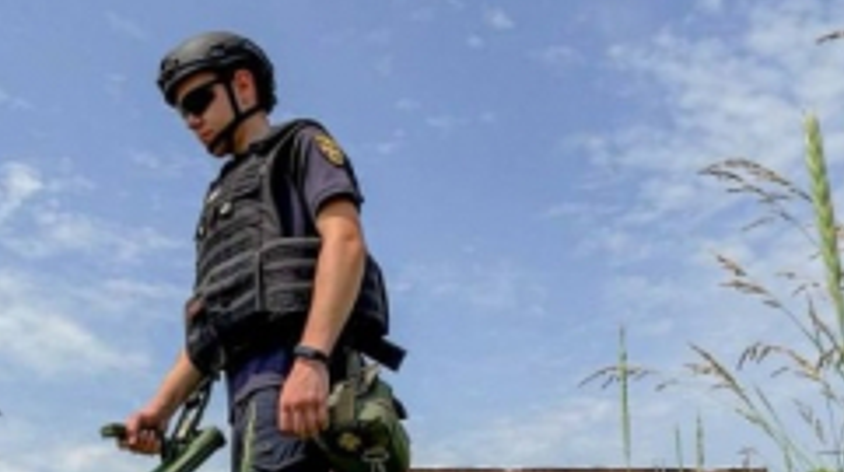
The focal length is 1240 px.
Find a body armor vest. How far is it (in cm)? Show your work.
Position in the image: (267, 270)
Endpoints: (229, 169), (292, 344)
Apparent size = √((292 − 229)² + (344 − 169)²) = 186 px
Physical size ≈ 44.1 cm
Depth = focal length × physical size / apparent size = 1240 × 44.1 / 186 = 294.0 cm
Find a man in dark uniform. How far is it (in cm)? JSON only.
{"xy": [271, 417], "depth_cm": 273.6}
